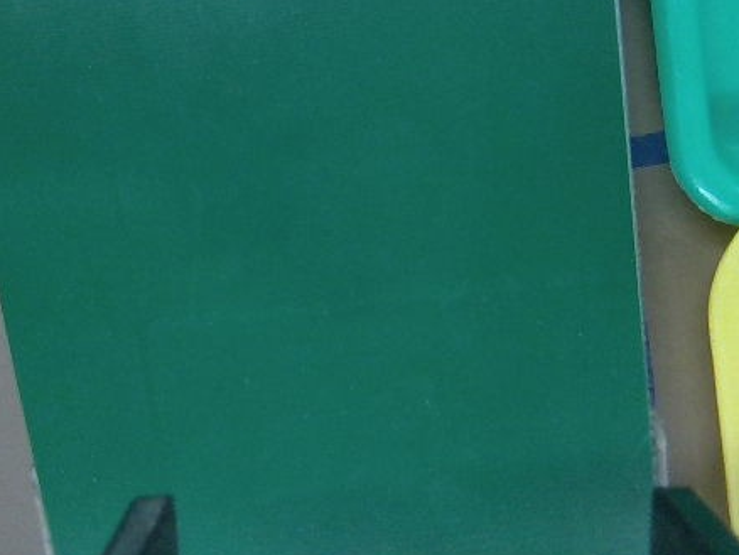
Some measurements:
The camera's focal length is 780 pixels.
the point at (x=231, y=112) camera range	17.5 cm
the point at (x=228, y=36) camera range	17.1 cm
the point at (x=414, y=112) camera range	17.4 cm
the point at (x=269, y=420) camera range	19.0 cm
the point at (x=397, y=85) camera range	17.3 cm
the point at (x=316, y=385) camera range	18.8 cm
